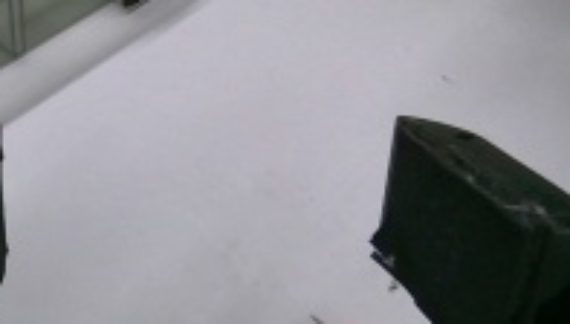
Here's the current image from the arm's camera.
The surface at (x=374, y=160) appears at a camera distance of 22.4 cm.
The distance from the camera to the surface at (x=59, y=232) is 17.5 cm.
In this photo, of the surface at (x=192, y=221) and the surface at (x=493, y=169), the more distant one is the surface at (x=192, y=221).
The camera depth at the surface at (x=15, y=224) is 17.2 cm.
